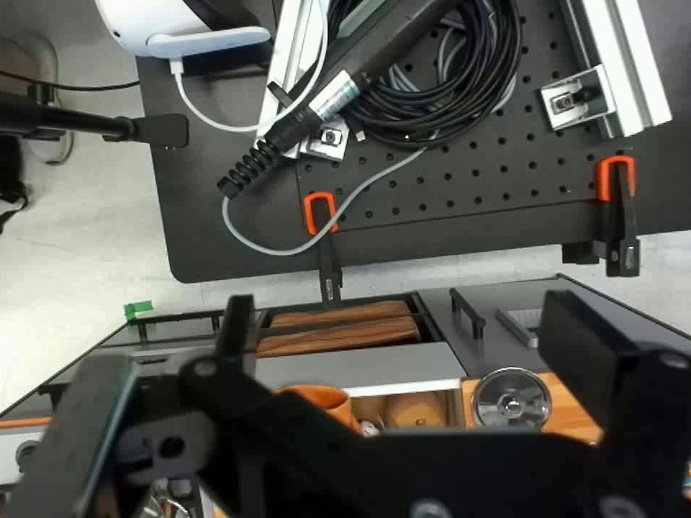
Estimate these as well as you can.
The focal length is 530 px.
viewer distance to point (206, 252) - 52.5 centimeters
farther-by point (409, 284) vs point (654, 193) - 74.9 centimeters
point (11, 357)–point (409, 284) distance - 105.9 centimeters
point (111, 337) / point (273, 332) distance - 39.3 centimeters
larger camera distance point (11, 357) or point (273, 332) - point (11, 357)
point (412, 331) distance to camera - 91.8 centimeters
